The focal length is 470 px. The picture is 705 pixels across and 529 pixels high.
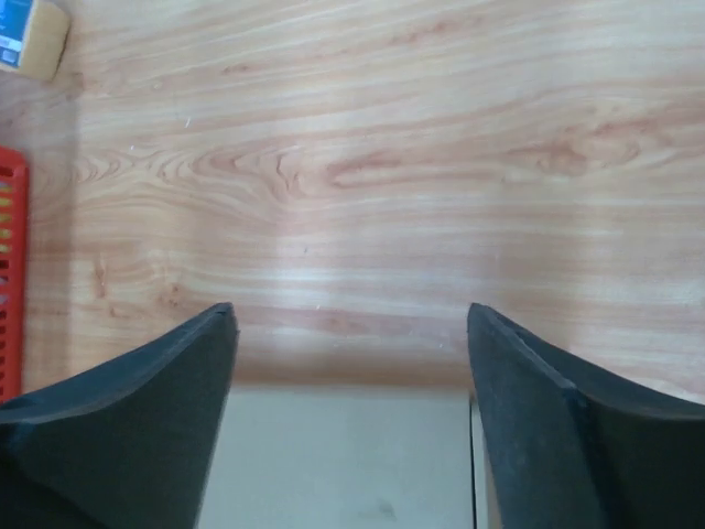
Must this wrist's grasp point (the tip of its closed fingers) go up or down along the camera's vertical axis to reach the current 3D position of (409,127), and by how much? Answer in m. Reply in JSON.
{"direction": "up", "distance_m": 0.099}

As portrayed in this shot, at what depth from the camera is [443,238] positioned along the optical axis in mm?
273

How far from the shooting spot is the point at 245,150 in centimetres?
33.8

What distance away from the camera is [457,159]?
270 mm

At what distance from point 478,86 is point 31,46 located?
0.39 m

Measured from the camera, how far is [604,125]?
236mm

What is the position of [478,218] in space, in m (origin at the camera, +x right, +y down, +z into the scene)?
(0.071, -0.026, 0.264)

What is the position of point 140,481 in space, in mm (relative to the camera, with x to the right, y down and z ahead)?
(-38, 39, 85)

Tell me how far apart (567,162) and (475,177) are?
48 millimetres

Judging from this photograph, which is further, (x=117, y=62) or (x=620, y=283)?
(x=117, y=62)

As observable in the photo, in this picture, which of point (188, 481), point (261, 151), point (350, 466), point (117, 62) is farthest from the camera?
point (117, 62)

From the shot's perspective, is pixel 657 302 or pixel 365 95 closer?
pixel 657 302

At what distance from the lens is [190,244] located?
1.186ft

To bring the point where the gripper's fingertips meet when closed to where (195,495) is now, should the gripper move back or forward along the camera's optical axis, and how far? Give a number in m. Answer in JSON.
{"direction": "back", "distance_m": 0.036}

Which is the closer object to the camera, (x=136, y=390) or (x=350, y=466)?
(x=136, y=390)

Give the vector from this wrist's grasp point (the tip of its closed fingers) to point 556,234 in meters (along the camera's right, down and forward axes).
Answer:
(0.113, -0.033, 0.097)

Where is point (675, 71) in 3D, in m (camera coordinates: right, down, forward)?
(0.154, -0.092, 0.223)

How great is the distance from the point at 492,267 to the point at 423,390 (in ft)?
0.27

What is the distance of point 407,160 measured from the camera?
0.28 m

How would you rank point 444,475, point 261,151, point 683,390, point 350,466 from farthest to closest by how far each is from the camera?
point 261,151
point 350,466
point 444,475
point 683,390

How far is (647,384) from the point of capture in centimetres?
22.8

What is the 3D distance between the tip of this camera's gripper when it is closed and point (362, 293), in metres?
0.15

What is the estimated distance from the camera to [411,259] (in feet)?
0.93

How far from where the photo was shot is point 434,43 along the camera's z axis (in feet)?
0.91

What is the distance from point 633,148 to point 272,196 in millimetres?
217

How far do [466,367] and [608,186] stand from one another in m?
0.12

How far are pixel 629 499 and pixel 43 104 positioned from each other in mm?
541
